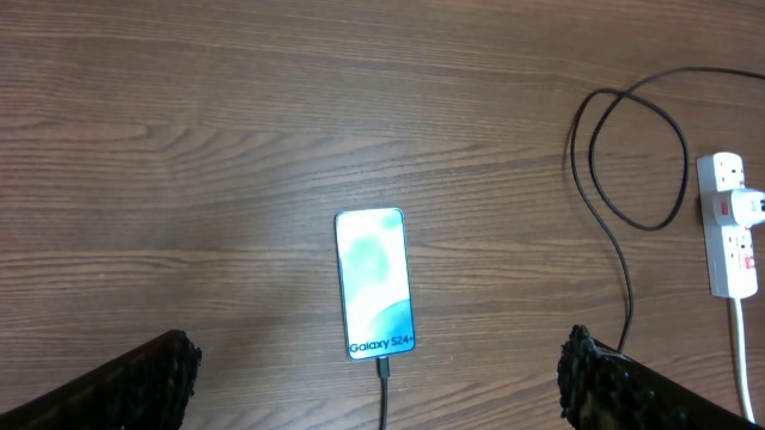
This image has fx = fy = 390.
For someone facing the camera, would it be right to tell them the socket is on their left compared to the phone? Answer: Yes
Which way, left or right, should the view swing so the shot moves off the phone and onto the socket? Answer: Right
